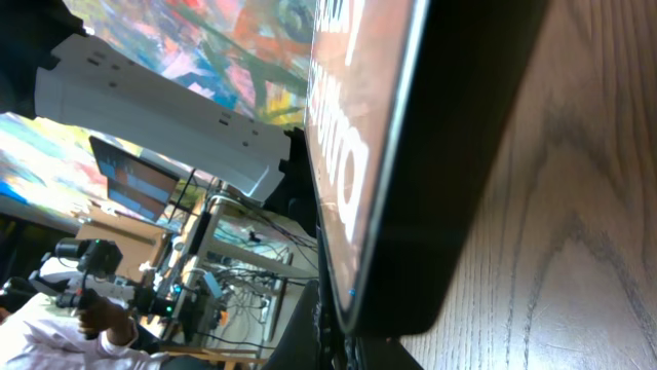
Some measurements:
The extra depth of the surface at (123, 37) over the surface at (635, 233) is 34.8 inches.
From the look of it, the surface at (635, 91) is 9.5 inches from the camera.
The camera depth at the surface at (566, 227) is 9.6 inches.
